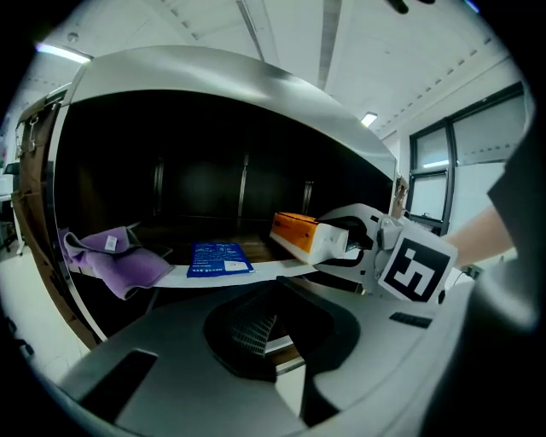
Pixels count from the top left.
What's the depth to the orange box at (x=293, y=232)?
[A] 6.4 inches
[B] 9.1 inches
B
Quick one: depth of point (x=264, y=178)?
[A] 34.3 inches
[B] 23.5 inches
B
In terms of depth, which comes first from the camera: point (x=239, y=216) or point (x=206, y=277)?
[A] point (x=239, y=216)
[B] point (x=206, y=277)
B
